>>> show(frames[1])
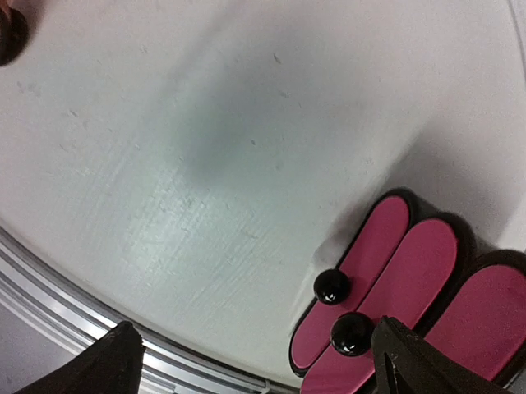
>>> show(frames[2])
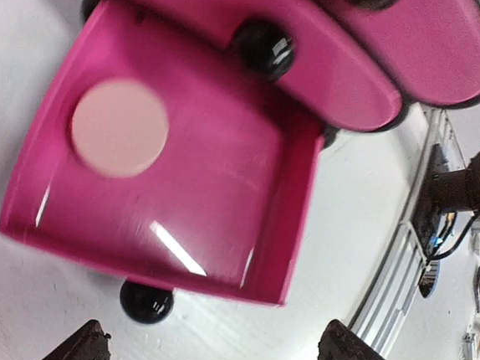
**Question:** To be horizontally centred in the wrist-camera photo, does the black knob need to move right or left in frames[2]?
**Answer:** right

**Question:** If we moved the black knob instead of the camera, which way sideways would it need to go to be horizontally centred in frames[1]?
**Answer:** left

